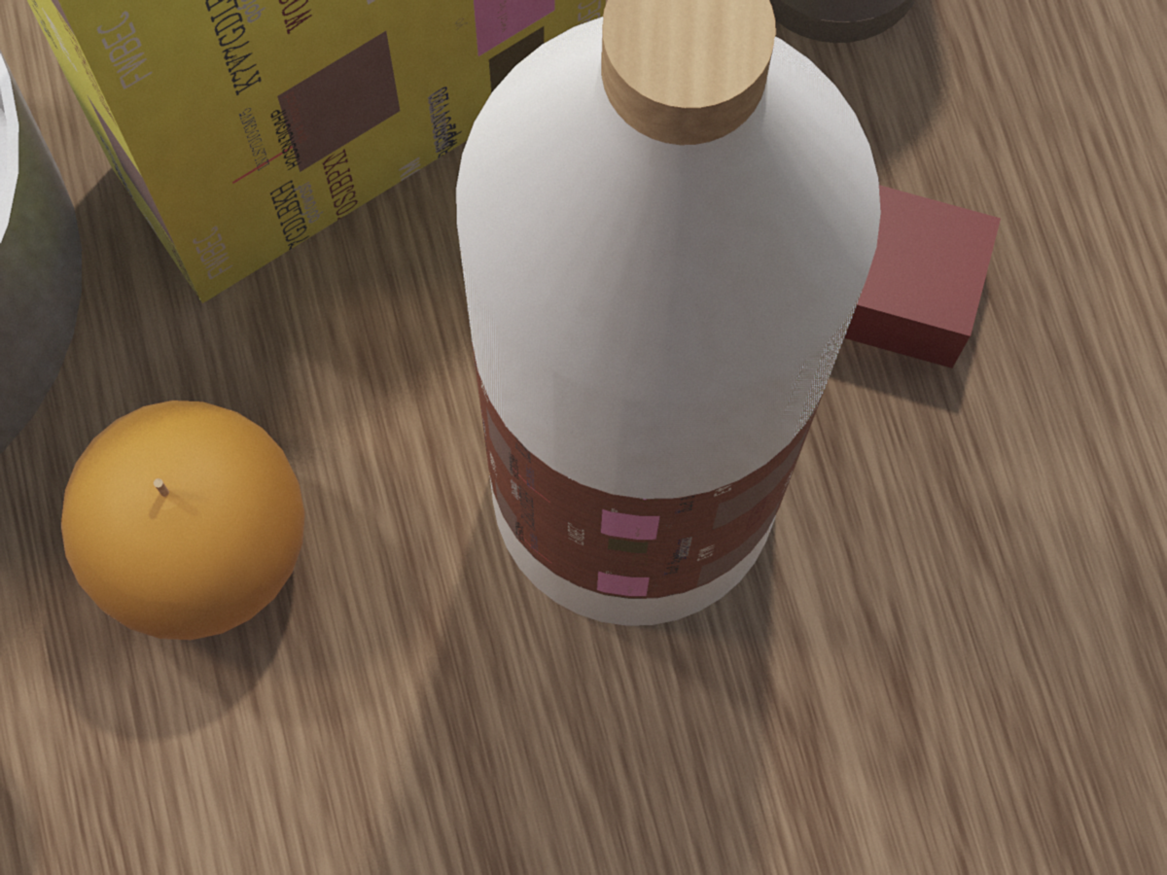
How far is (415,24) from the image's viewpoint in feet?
2.02

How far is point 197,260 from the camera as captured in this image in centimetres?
66.2

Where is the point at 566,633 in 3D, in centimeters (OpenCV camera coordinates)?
(-0.5, 5.9, 66.5)

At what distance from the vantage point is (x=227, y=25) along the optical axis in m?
0.55

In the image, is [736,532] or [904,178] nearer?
[736,532]

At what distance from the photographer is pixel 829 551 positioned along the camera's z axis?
0.67 m

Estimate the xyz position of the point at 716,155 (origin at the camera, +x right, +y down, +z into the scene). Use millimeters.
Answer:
(24, -51, 396)

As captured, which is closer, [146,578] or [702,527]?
[702,527]

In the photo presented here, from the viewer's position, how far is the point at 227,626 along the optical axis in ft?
2.07

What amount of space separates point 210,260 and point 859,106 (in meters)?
0.21

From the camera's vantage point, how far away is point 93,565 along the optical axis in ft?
2.02

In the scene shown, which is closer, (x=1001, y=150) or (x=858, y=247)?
(x=858, y=247)

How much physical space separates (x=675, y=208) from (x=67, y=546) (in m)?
0.28

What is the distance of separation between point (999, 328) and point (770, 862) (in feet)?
0.60

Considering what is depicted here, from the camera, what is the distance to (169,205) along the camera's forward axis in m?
0.62

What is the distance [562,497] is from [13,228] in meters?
0.18

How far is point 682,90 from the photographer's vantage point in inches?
14.78

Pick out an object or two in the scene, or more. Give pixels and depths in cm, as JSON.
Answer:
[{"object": "bottle", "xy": [657, 296], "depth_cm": 42.1}]
